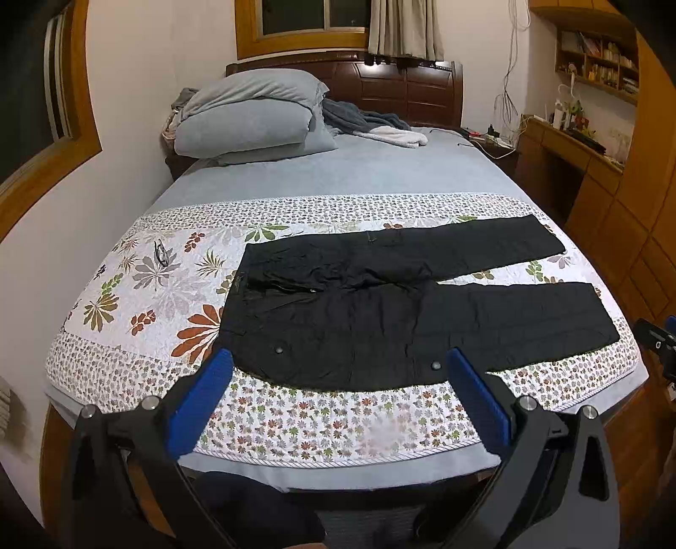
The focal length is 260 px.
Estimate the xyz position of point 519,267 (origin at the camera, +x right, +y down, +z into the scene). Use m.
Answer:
(0.483, -0.030, 0.573)

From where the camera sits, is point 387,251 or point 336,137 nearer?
point 387,251

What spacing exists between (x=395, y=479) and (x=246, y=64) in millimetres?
2388

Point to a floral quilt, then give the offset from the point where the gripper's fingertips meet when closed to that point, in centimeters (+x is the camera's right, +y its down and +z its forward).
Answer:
(140, 292), offset (-52.7, 0.2, 40.7)

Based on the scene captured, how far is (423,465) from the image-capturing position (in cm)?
30.4

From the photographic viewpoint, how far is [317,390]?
39.8 centimetres

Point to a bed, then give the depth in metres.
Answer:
[346, 177], 0.988 metres

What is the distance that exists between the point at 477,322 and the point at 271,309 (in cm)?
41.6

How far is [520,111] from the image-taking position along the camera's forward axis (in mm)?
1568

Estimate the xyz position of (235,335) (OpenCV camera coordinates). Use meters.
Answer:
(-0.197, 0.109, 0.458)

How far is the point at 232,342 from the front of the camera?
44.4 cm

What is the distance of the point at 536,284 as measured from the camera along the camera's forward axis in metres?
0.52

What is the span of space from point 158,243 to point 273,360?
60.5 cm

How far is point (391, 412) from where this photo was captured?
365 mm

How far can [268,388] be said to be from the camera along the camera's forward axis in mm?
395

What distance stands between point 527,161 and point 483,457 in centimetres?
245.8

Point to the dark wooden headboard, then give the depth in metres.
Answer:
[401,88], 1.512 metres

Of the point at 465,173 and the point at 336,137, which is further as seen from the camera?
the point at 336,137

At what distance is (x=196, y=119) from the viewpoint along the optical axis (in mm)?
945

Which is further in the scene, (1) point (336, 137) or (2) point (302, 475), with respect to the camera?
(1) point (336, 137)
